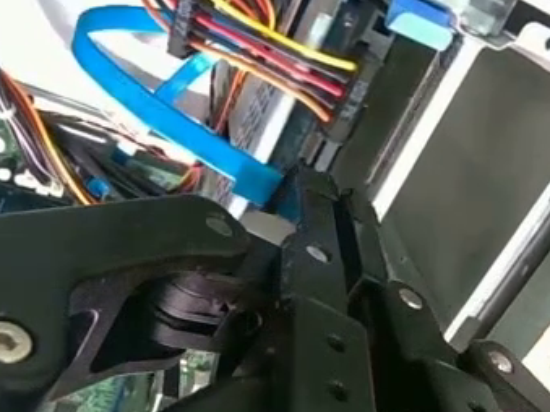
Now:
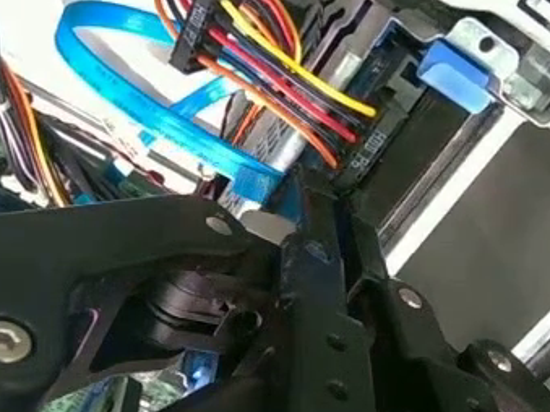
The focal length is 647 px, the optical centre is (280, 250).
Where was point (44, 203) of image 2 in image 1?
[59, 193]
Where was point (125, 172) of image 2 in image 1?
[130, 152]
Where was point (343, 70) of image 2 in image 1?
[317, 29]
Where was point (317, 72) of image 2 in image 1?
[292, 32]
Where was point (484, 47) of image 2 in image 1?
out of view
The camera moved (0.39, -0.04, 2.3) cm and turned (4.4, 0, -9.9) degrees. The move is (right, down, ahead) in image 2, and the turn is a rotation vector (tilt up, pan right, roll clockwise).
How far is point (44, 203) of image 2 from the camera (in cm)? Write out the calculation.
In image 1: (59, 193)
Lens distortion: small
With the camera's turn undone = (59, 193) rotated by (-4.4, 0, 9.9) degrees = (69, 206)
Disparity in x = 69 − 44 = 25 px
Pixels from centre = 69 − 280 = -211 px
Depth = (focal length × move right − pixels from centre × move ahead) / disparity = (647 × 0.39 − (-211) × 2.3) / 25 = (252.33 − (-485.3)) / 25 = 737.63 / 25 = 29.5 cm
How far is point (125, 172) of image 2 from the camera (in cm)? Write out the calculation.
In image 1: (130, 152)
Lens distortion: small
With the camera's turn undone = (130, 152) rotated by (-4.4, 0, 9.9) degrees = (146, 178)
Disparity in x = 146 − 125 = 21 px
Pixels from centre = 146 − 280 = -134 px
Depth = (focal length × move right − pixels from centre × move ahead) / disparity = (647 × 0.39 − (-134) × 2.3) / 21 = (252.33 − (-308.2)) / 21 = 560.53 / 21 = 26.7 cm
